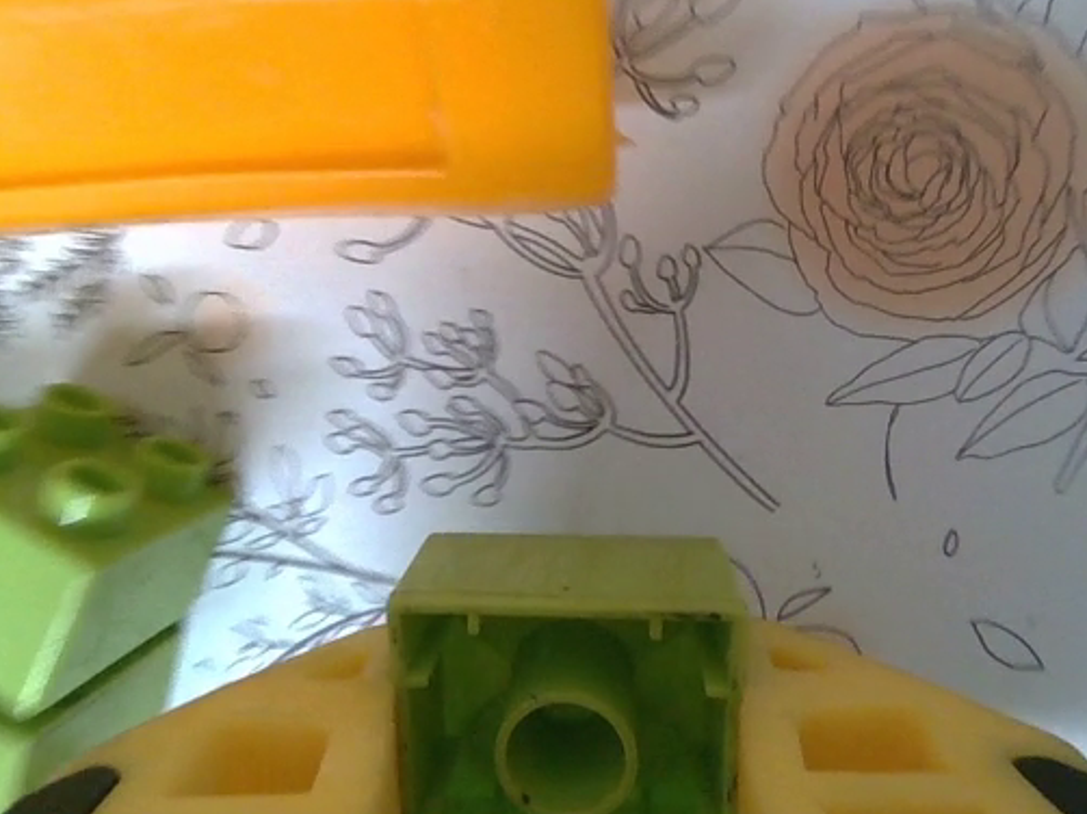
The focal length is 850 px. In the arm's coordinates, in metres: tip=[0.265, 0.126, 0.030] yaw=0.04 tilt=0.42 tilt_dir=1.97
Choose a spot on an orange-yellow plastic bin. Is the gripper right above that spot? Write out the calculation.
Orange-yellow plastic bin: pixel (178, 20)
Going straight down, the gripper lands at: (562, 665)
Error right in the image ≈ -0.028 m
Error up in the image ≈ 0.065 m
Image right, in the arm's axes = (cos(yaw), sin(yaw)) = (cos(0.04), sin(0.04)) = (0.999, 0.040)
Image up, in the arm's axes = (-sin(yaw), cos(yaw)) = (-0.040, 0.999)
Move = error right × image right + error up × image up = -0.028 × (0.999, 0.040) + 0.065 × (-0.040, 0.999) = (-0.031, 0.064) m
New position = tip + move = (0.265, 0.126) + (-0.031, 0.064) = (0.234, 0.190) m
Distance to move = √((-0.031)² + 0.064²) = 0.071 m
Lined up (within 0.02 m)? 0.071 ≥ 0.02, so no
